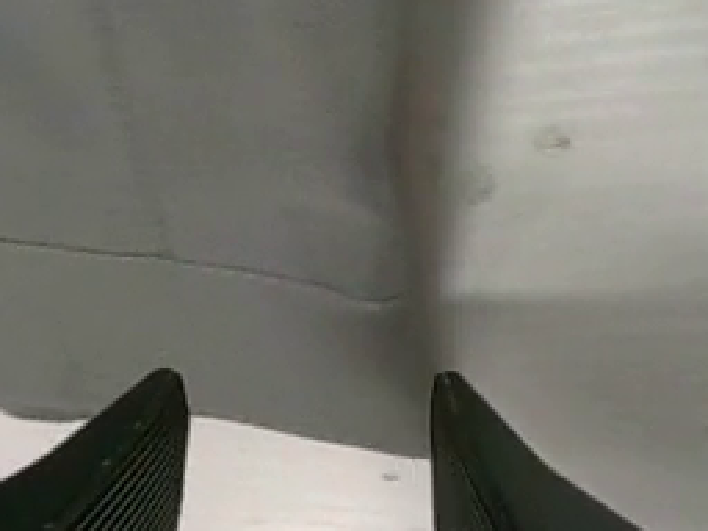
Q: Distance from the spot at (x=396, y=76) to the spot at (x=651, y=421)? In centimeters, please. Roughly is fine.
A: Somewhere around 7 centimeters.
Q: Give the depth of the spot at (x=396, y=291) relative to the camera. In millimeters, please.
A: Roughly 176 millimeters.
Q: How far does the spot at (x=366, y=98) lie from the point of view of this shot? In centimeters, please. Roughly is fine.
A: I'd say 16 centimeters.
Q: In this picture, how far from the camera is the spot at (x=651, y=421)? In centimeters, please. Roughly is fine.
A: Roughly 18 centimeters.
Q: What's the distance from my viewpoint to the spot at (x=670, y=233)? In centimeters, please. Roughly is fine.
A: It's 16 centimeters away.
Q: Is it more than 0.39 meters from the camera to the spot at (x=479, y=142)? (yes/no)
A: No.
